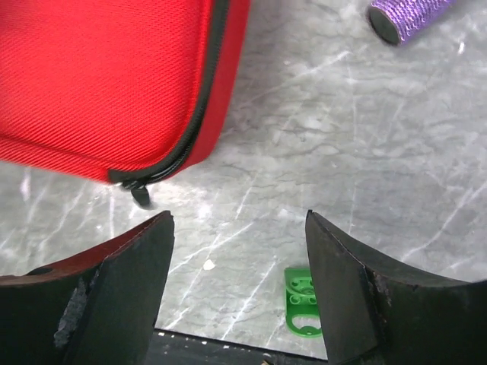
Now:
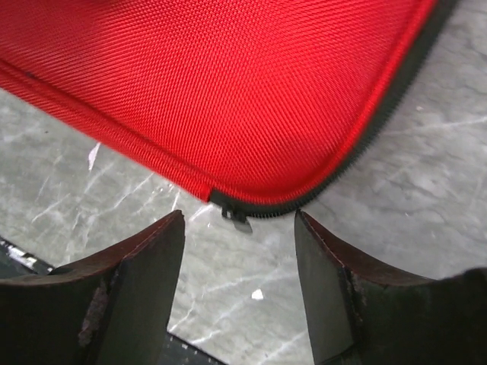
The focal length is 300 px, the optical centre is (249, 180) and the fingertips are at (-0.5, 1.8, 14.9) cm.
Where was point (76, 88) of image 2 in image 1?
out of view
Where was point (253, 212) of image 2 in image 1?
[147, 175]
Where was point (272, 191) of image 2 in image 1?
[154, 154]
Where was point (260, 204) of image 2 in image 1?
[147, 168]
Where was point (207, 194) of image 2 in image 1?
[106, 175]
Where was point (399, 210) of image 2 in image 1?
[299, 152]
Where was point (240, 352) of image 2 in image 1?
[211, 322]
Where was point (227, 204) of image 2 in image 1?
[124, 179]
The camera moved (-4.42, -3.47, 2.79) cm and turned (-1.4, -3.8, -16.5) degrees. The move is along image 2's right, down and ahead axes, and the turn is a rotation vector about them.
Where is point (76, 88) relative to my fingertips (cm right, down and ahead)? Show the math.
Same point in image 1: out of view, so can't triangulate
Depth by eye ≈ 14.2 cm
Right of the camera = (x - centre x) * depth / focal length = (76 - 249) * 14.2 / 300 = -8.2 cm
Down from the camera = (y - centre y) * depth / focal length = (88 - 180) * 14.2 / 300 = -4.4 cm
Offset = (right, down, depth) - fingertips = (-8.2, -4.4, 14.2) - (-0.5, 1.8, 14.9) = (-7.7, -6.2, -0.7) cm
Between the fingers? no
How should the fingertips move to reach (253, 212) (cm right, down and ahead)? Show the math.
Same point in image 1: (147, 175)
Lens distortion: small
Corrected for the turn = (147, 175) rotated by (1.4, 3.8, 16.5) degrees = (175, 142)
Parallax in x = 175 - 253 = -78 px
Pixels from centre = 175 - 249 = -74 px
Depth = (focal length * move right - pixels from centre * move ahead) / parallax = (300 * (-4.42) - (-74) * 2.79) / (-78) = (-1326 - (-206.46)) / (-78) = -1119.54 / (-78) = 14.4 cm
Right of the camera = (x - centre x) * depth / focal length = (253 - 249) * 14.4 / 300 = 0.2 cm
Down from the camera = (y - centre y) * depth / focal length = (212 - 180) * 14.4 / 300 = 1.5 cm
Offset = (right, down, depth) - fingertips = (0.2, 1.5, 14.4) - (-0.5, 1.8, 14.9) = (0.7, -0.3, -0.5) cm
Between the fingers? yes
